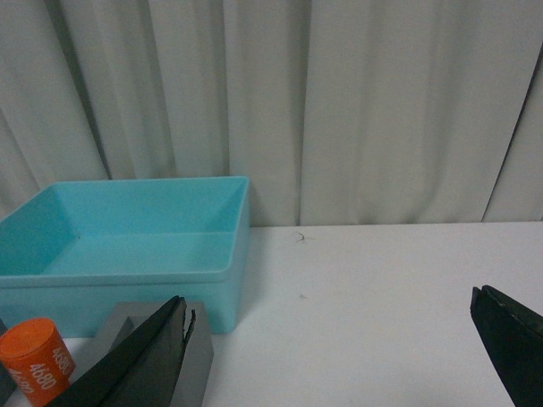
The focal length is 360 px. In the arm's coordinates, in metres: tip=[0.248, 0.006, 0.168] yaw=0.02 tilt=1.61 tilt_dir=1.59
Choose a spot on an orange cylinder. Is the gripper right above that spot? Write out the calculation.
Orange cylinder: pixel (34, 353)
Spot straight below the gripper: below the picture
Error right in the picture ≈ -0.235 m
Error up in the picture ≈ 0.140 m
Picture right, in the arm's axes = (cos(yaw), sin(yaw)) = (cos(0.02), sin(0.02)) = (1.000, 0.020)
Picture up, in the arm's axes = (-sin(yaw), cos(yaw)) = (-0.020, 1.000)
Move = error right * picture right + error up * picture up = -0.235 * (1.000, 0.020) + 0.140 * (-0.020, 1.000) = (-0.238, 0.135) m
Target = tip + move = (0.248, 0.006) + (-0.238, 0.135) = (0.010, 0.141) m
Distance to move = sqrt((-0.238)^2 + 0.135^2) = 0.274 m
Lined up (within 0.02 m)? 0.274 >= 0.02, so no
